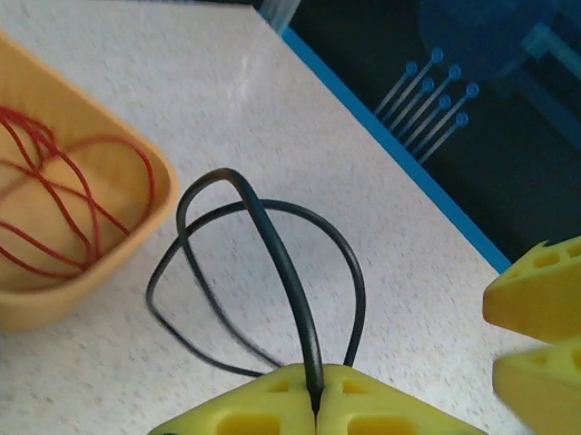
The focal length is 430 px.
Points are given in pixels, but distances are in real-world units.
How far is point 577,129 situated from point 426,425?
60.6 centimetres

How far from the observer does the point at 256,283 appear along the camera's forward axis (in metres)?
0.388

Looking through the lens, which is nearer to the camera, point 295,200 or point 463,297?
point 295,200

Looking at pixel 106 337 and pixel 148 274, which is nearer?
pixel 106 337

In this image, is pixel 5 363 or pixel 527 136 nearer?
pixel 5 363

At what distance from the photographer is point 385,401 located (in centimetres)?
7.2

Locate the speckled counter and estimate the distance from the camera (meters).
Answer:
(289, 99), 0.609 meters

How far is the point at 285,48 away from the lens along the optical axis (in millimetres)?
697

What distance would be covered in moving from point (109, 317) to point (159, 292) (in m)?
0.042

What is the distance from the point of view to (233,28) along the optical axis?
0.655m

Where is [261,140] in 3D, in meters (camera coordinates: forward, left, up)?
(0.518, 0.034, 0.090)

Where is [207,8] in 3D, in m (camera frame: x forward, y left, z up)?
(0.655, 0.122, 0.310)

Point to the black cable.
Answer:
(289, 277)

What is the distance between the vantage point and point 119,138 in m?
0.340

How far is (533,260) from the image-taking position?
170mm

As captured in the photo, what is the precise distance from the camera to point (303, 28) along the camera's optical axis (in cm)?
76.1

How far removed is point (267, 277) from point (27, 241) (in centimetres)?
18.9

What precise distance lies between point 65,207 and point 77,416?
0.514 feet

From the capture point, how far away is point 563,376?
0.109 meters
